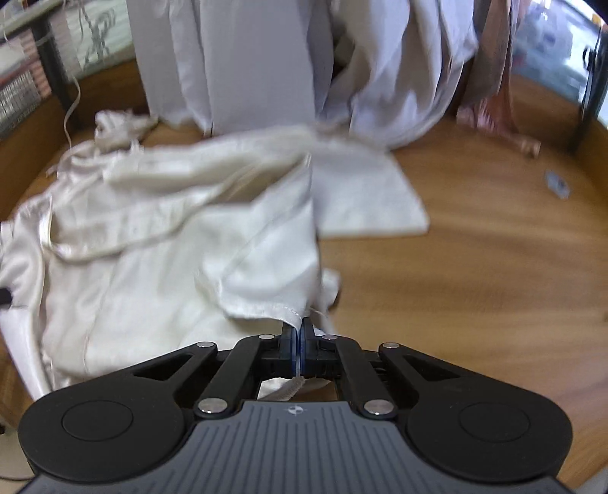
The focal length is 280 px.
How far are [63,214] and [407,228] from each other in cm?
45.6

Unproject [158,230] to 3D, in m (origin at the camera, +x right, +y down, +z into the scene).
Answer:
(-0.154, -0.030, 0.283)

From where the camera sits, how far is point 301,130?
1.120ft

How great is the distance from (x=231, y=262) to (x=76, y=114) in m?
0.640

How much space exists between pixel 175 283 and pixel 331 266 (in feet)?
0.486

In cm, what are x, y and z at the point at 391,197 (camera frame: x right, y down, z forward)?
(10.6, -7.0, 30.7)

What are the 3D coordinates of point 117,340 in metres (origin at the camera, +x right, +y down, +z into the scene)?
(-0.156, 0.070, 0.199)

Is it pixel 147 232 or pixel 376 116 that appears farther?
pixel 376 116

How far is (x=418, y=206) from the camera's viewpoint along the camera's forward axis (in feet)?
0.980

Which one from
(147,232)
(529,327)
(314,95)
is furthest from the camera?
(314,95)

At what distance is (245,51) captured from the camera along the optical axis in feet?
0.984

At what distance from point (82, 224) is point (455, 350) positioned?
0.456 m

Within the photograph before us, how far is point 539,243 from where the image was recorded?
270mm

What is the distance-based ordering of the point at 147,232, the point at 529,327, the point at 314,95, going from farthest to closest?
the point at 314,95 → the point at 147,232 → the point at 529,327

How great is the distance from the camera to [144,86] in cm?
39.8

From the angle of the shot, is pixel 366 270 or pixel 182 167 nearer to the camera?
pixel 366 270

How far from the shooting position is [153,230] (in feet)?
0.931

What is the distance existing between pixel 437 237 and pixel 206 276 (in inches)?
9.29

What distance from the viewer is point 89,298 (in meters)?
0.241

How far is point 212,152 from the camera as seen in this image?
32.4 centimetres

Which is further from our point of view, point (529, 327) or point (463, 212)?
point (463, 212)

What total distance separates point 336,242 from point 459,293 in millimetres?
132

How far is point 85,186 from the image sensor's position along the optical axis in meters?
0.327
